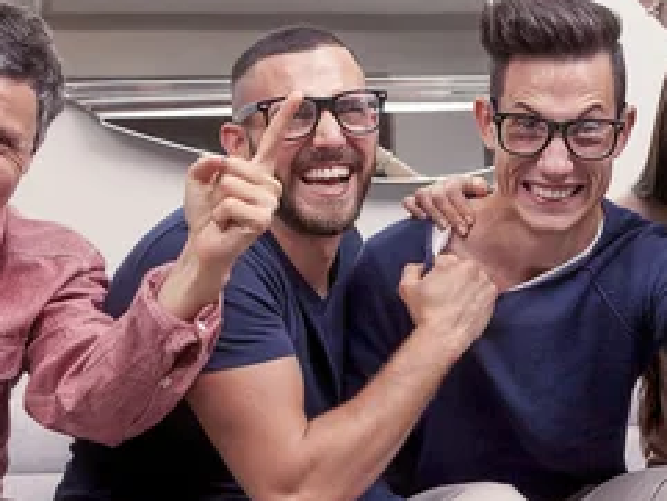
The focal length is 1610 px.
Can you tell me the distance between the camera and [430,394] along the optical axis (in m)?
1.66

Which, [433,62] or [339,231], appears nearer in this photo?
[339,231]

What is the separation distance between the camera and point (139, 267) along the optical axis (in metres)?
1.77

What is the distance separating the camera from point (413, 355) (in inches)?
65.7

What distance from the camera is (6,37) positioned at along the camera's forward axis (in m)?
1.72

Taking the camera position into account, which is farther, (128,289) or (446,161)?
(446,161)

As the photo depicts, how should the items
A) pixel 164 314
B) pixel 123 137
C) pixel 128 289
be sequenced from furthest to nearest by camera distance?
1. pixel 123 137
2. pixel 128 289
3. pixel 164 314

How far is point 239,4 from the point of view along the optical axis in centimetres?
285

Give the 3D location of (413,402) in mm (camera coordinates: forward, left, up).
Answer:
(1633, -82, -155)

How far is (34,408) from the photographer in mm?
1655

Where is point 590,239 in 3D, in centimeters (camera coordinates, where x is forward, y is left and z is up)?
(192, -31, 1)

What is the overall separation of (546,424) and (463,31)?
1.22 metres

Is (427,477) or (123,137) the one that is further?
(123,137)

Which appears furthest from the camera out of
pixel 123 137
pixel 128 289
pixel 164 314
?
pixel 123 137

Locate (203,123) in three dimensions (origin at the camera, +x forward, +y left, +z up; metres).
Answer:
(2.82, 0.22, 0.22)

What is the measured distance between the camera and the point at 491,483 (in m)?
1.79

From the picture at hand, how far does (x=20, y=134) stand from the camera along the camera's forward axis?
5.64ft

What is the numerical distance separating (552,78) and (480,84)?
3.46ft

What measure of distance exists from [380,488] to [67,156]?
126 centimetres

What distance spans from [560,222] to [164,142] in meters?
1.10

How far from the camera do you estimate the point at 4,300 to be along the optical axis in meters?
1.75

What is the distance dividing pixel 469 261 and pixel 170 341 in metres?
0.41

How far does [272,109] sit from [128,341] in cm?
40
